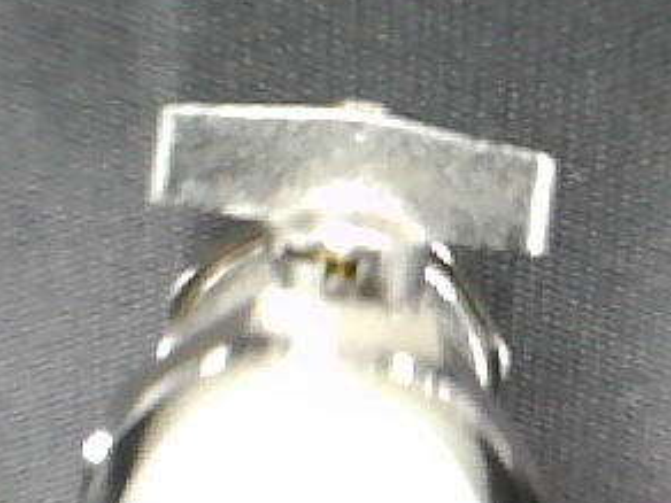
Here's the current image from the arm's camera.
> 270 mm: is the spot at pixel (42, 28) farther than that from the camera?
No
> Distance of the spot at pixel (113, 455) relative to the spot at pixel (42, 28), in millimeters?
72 mm
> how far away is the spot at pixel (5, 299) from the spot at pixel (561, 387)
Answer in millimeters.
80 mm
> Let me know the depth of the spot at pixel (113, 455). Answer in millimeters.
101 mm
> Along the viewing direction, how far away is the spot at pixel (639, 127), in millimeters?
150 mm
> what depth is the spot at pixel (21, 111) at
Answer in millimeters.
155 mm
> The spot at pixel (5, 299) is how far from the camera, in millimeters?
162 mm
